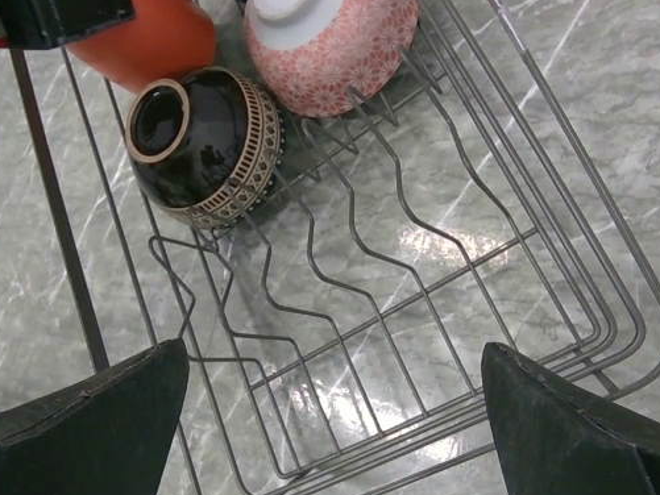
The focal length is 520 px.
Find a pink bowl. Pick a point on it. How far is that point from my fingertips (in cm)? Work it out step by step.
Where the fingertips would meet: at (331, 353), depth ≈ 14.9 cm
Pink bowl: at (308, 55), depth ≈ 29.5 cm
Ahead = object depth - fingertip depth = 29.5 - 14.9 = 14.6 cm
Right of the fingertips ≈ -1.8 cm
Down from the fingertips ≈ -15.2 cm
Total distance = √(ahead² + right² + down²) = √(14.6² + (-1.8)² + (-15.2)²) = 21.2 cm
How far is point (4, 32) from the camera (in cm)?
25.1
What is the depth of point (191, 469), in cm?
37.6
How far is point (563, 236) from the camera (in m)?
0.287
